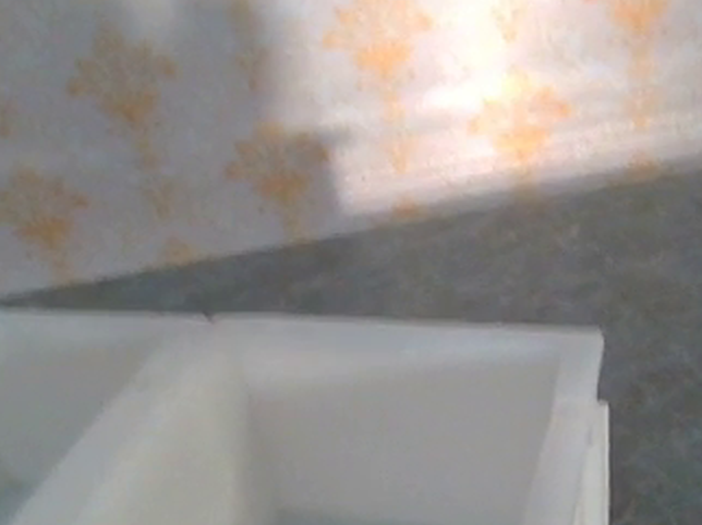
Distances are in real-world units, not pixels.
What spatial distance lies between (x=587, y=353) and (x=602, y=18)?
0.312 m

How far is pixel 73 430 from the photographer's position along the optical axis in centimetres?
30.3

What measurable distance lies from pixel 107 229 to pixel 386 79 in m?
0.187

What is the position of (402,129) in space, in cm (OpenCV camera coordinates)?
(3.0, -7.5, 50.1)

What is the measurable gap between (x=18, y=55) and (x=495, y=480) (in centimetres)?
36.0

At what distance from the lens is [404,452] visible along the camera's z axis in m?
0.255

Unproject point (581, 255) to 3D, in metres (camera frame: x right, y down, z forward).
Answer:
(0.115, -0.003, 0.422)

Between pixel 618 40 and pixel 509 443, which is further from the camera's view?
pixel 618 40

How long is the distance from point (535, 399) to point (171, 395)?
10.0cm

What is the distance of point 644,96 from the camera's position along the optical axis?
0.496 m

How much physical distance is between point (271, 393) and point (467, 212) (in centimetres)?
25.7

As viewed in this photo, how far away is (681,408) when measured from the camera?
0.309m

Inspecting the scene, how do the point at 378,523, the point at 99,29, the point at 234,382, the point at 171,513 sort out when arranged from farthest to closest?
the point at 99,29
the point at 378,523
the point at 234,382
the point at 171,513

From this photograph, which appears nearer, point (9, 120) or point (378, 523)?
point (378, 523)

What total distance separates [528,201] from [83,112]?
25.2 centimetres

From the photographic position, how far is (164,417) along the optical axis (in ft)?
0.758

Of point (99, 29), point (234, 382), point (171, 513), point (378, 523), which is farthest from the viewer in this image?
point (99, 29)

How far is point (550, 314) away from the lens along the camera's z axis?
38.1 cm

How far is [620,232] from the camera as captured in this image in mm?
436

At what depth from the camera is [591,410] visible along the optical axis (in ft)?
0.660

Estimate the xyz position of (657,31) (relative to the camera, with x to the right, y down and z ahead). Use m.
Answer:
(0.171, -0.128, 0.481)

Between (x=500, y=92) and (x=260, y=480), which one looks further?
(x=500, y=92)

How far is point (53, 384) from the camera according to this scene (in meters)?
0.293
